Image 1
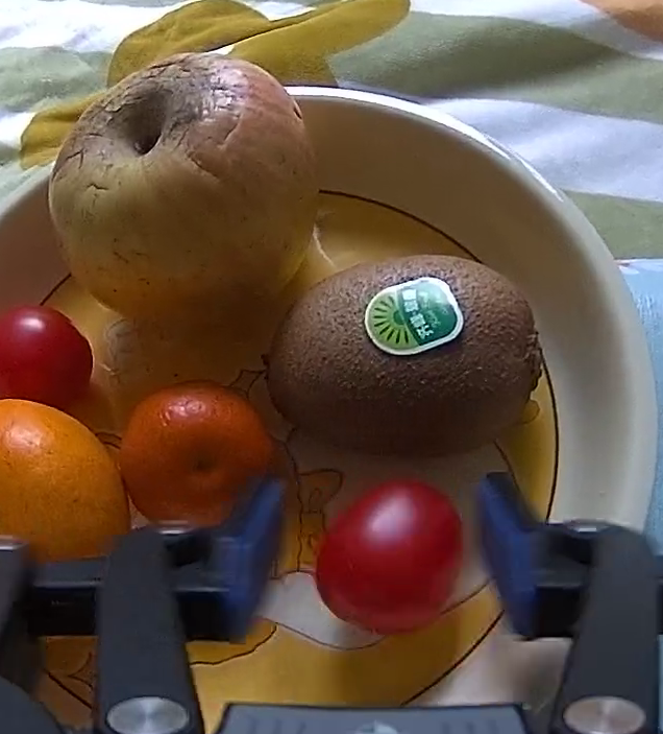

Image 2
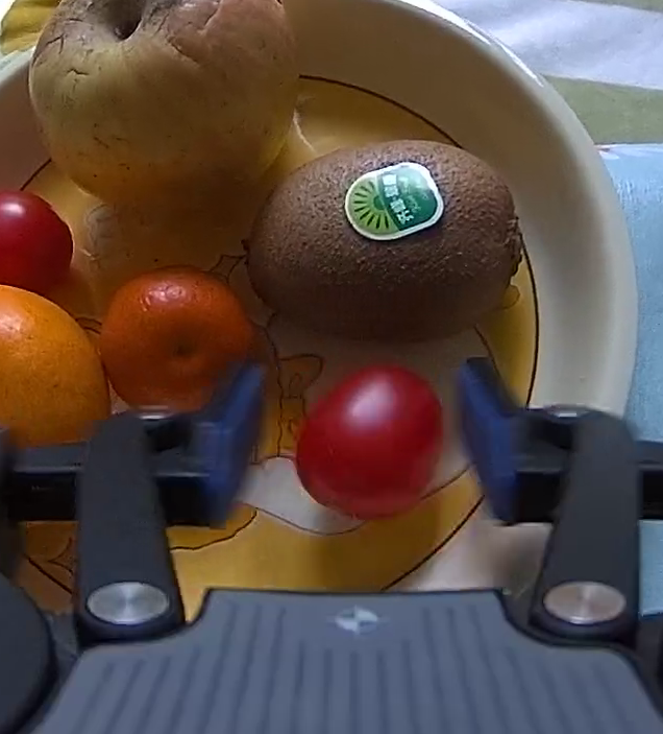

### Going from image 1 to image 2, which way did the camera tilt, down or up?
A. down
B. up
A.

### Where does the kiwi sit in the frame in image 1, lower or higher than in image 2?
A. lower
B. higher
A.

